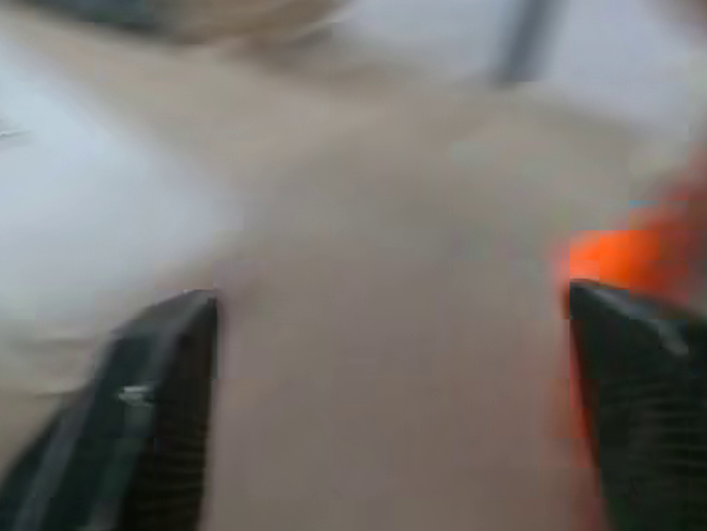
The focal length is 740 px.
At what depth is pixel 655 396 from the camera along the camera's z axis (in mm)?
79

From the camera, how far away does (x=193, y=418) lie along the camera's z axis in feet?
0.279

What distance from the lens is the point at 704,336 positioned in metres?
0.077

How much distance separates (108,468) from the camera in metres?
0.063

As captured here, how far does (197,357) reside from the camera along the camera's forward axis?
86mm

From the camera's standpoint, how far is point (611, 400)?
3.57 inches

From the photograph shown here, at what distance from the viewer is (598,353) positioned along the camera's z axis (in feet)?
0.315

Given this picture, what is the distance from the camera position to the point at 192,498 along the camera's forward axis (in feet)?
0.275

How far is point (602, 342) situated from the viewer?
0.094m
